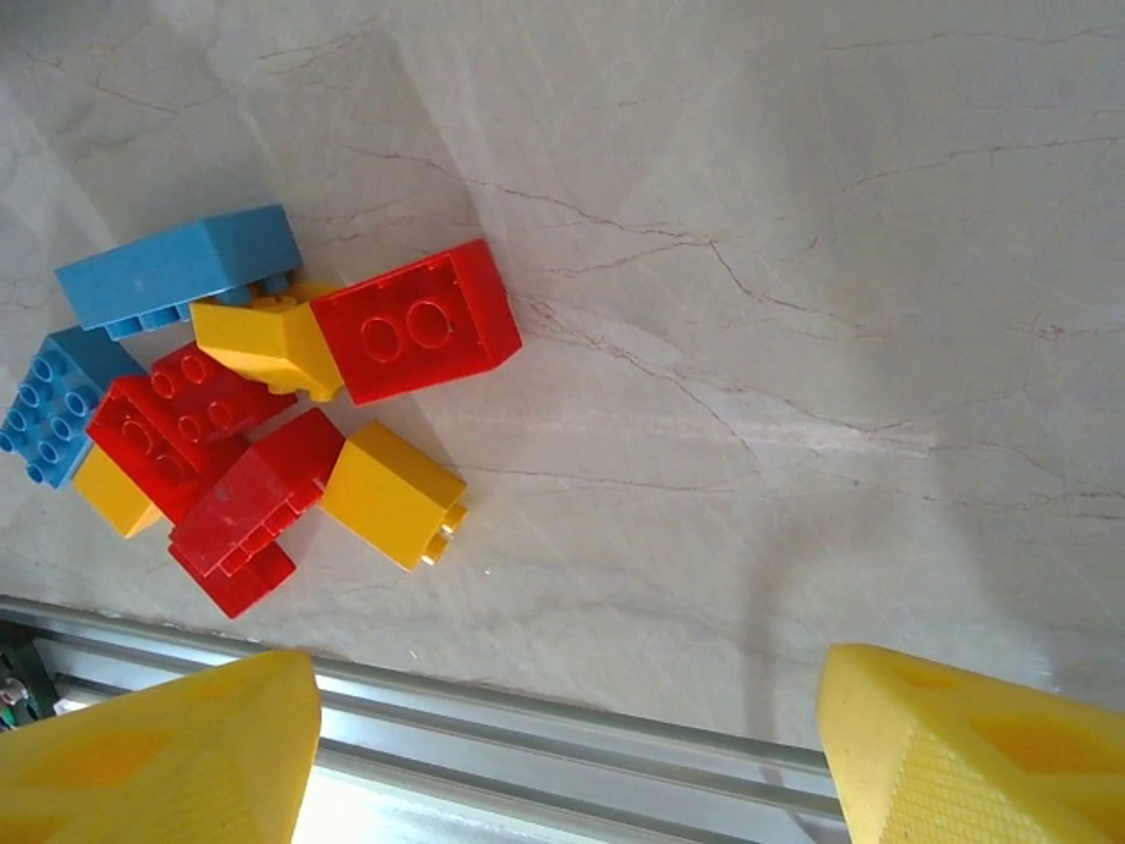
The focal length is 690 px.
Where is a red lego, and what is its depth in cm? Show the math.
Pixel: (415, 326)
Edge pixels: (334, 359), (505, 296)
Span in pixels = √((505 - 334)² + (359 - 296)²) = 182 px
Actual span ≈ 5.1 cm
Distance = focal length · actual span / span in pixels = 690 · 5.1 / 182 = 19.3 cm
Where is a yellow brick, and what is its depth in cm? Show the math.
Pixel: (384, 491)
Edge pixels: (340, 459), (451, 537)
Span in pixels = √((451 - 340)² + (537 - 459)²) = 136 px
Actual span ≈ 4.4 cm
Distance = focal length · actual span / span in pixels = 690 · 4.4 / 136 = 22.3 cm
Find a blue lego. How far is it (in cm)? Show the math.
Pixel: (134, 289)
Edge pixels: (72, 304), (293, 241)
Span in pixels = √((293 - 72)² + (304 - 241)²) = 230 px
Actual span ≈ 6.9 cm
Distance = focal length · actual span / span in pixels = 690 · 6.9 / 230 = 20.7 cm
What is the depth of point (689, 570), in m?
0.21
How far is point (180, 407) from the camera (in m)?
0.22
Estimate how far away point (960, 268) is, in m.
0.15
